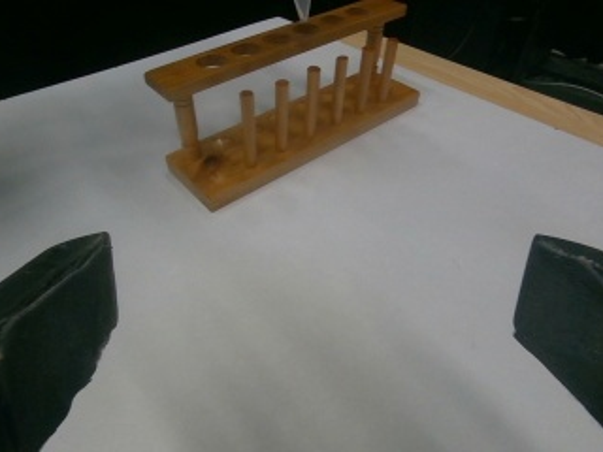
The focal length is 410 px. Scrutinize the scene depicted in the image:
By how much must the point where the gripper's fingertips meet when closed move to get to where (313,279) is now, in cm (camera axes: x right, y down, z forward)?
(0.6, 2.7, 14.4)

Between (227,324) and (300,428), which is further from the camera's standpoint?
(227,324)

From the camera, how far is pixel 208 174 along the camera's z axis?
0.305 m

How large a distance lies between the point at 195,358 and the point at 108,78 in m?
0.376

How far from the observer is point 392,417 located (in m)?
0.199

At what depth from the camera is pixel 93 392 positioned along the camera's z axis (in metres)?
0.199

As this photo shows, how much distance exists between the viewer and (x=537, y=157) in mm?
351

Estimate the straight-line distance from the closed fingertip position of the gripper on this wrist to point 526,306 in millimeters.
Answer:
53

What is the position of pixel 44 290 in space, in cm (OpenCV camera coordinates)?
(-4.1, 1.0, 6.2)

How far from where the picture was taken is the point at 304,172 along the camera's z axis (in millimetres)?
332

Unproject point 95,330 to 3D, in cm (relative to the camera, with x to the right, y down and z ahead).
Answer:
(-3.9, 2.0, 7.4)

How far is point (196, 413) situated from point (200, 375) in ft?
0.063

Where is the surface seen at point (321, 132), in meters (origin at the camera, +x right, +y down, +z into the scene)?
(0.016, -0.078, 0.345)

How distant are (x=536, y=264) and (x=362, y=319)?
0.160 metres

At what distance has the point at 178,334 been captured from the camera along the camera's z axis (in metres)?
0.225

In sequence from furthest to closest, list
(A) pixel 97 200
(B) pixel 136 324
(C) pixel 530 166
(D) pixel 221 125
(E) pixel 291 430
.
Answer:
1. (D) pixel 221 125
2. (C) pixel 530 166
3. (A) pixel 97 200
4. (B) pixel 136 324
5. (E) pixel 291 430

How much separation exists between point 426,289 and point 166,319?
6.14 inches

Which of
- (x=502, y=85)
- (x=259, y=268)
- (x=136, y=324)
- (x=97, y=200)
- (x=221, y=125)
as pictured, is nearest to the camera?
(x=136, y=324)

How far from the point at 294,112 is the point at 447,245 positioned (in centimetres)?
17.8

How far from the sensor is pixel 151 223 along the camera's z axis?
0.288 m

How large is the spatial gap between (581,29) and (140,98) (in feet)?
6.869

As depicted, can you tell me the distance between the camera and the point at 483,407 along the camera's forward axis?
204 mm

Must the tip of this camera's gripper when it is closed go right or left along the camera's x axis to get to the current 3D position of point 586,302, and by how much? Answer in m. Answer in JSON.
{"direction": "right", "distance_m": 0.049}

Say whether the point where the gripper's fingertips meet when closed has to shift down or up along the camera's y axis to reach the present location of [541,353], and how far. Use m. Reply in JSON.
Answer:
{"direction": "down", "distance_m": 0.019}

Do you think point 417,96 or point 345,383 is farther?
point 417,96

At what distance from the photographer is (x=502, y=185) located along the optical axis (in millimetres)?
324

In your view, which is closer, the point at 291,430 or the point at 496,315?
the point at 291,430
